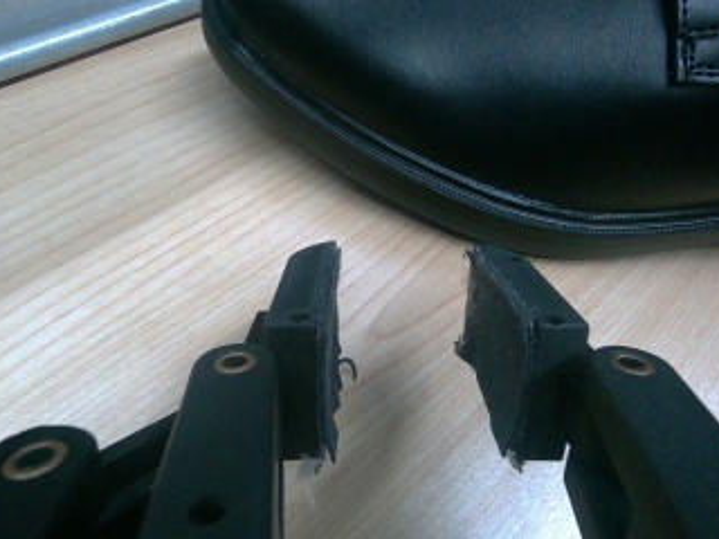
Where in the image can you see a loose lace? The camera can't see the loose lace from here.
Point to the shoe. (x=511, y=102)
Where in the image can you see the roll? I can't spot any roll.
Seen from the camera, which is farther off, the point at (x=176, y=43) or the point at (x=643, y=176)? That would be the point at (x=176, y=43).
